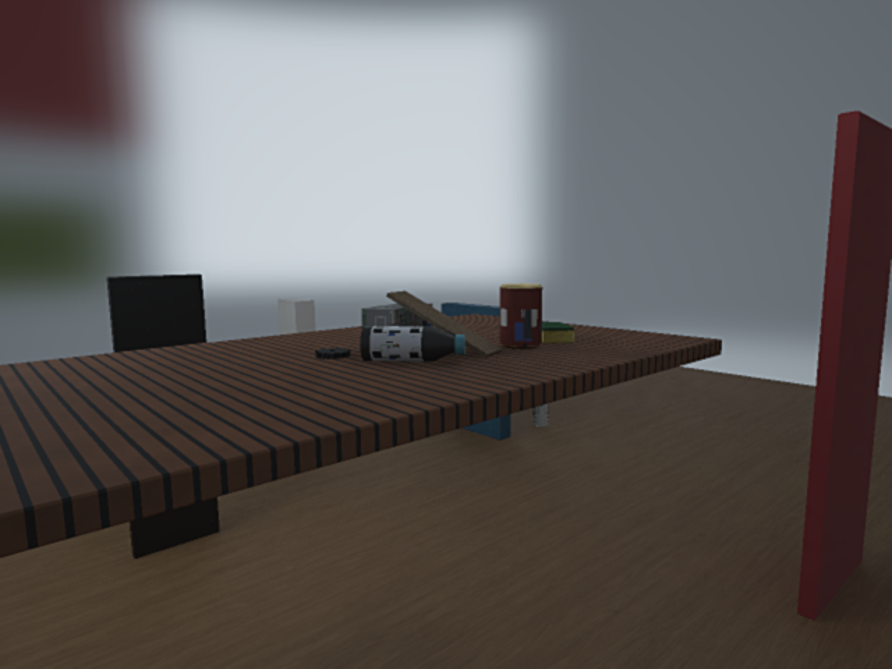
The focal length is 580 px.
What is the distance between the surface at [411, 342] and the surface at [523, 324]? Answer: 22 centimetres.
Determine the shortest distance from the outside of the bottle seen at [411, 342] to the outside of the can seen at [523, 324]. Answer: 13 centimetres.
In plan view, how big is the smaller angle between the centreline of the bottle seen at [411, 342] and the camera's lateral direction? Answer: 6 degrees.
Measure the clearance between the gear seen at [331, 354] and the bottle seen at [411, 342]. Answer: 3 centimetres.
